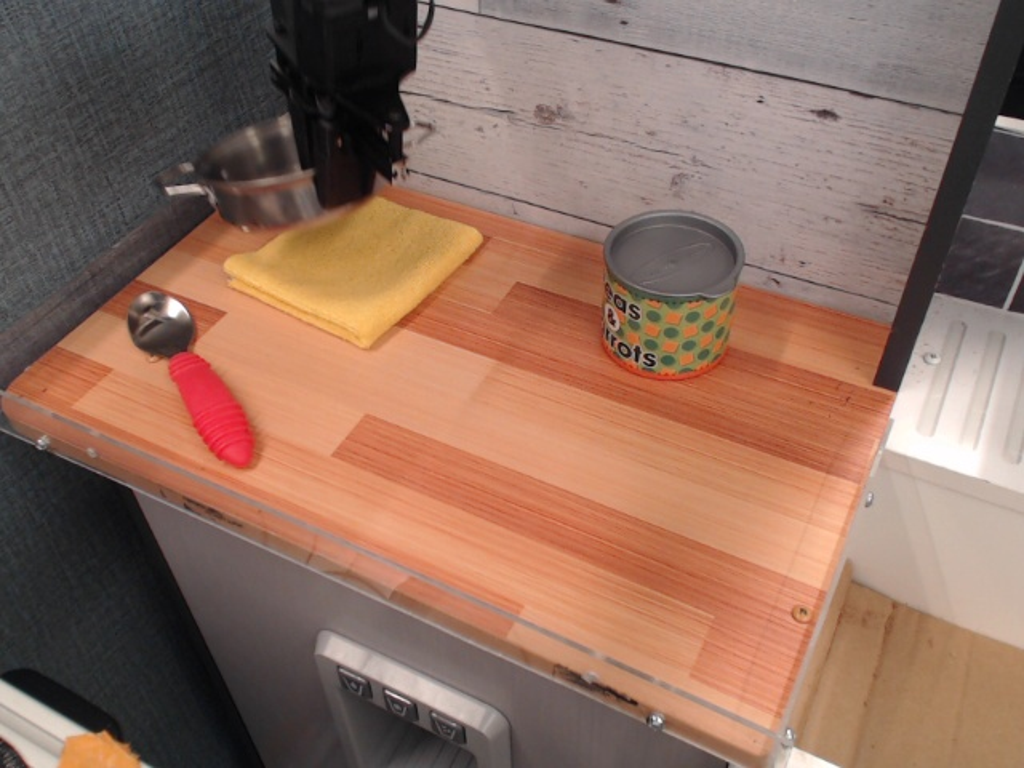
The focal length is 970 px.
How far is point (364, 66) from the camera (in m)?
0.42
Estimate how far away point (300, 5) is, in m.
0.41
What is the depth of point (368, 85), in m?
0.42
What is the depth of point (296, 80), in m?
0.46
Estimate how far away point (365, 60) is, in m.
0.42
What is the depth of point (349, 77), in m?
0.42
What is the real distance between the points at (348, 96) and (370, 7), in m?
0.04
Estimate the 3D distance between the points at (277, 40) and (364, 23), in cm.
5.9
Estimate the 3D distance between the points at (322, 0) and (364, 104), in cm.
4.5
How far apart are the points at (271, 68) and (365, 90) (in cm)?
7.0
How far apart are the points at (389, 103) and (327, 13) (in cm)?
4.3
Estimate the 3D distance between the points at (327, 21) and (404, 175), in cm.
6.9
